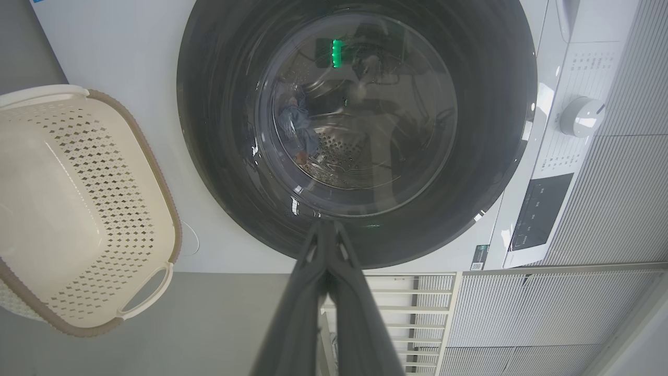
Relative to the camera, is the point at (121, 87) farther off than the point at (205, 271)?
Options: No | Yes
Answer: No
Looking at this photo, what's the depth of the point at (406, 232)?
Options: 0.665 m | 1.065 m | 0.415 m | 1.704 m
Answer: 0.415 m
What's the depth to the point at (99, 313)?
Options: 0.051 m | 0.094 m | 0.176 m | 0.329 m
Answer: 0.329 m
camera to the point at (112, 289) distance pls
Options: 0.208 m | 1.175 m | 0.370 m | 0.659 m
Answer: 0.370 m
